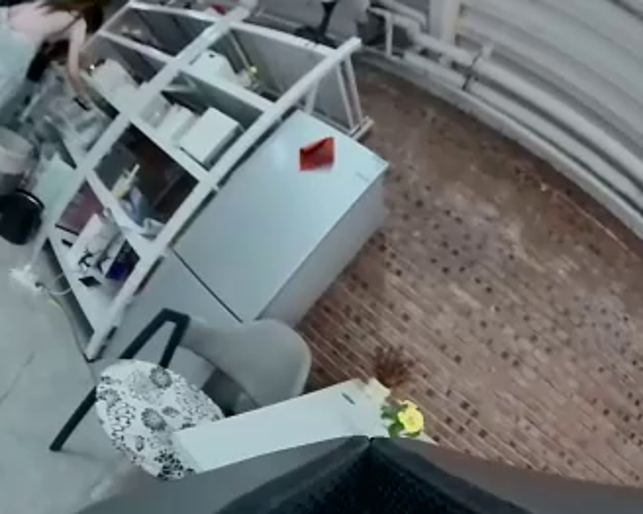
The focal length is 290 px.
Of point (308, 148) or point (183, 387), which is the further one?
point (308, 148)

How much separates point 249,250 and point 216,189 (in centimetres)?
35.5

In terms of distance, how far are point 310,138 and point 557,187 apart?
157.1cm

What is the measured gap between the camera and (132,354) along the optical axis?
0.827 m

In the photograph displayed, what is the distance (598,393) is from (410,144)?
1950 millimetres

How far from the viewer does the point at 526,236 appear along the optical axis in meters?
1.518

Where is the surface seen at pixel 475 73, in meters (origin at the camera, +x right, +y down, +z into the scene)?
(0.922, -1.190, 1.589)

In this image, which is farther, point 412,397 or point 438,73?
point 438,73

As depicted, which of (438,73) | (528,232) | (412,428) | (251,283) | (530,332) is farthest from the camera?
(438,73)

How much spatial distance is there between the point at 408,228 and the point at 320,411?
1.280m

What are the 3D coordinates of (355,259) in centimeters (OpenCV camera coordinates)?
(19.8, 1.5, 171.8)

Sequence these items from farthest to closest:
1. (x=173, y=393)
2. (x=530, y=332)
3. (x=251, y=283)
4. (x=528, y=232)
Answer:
(x=528, y=232) → (x=530, y=332) → (x=251, y=283) → (x=173, y=393)

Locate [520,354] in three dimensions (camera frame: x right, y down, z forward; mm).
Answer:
(1078, 516, 1335)

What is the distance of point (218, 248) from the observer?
1.229 meters

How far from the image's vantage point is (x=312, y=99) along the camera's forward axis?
1415 mm

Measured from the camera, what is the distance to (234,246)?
1.214m

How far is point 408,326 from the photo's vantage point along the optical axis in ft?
5.034

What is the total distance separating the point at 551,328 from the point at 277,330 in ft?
4.841

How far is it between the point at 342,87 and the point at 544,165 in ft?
4.513

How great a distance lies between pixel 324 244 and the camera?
1199mm

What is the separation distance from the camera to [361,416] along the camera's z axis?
83.8 cm

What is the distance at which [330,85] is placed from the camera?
5.232ft

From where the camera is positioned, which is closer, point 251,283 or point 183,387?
point 183,387
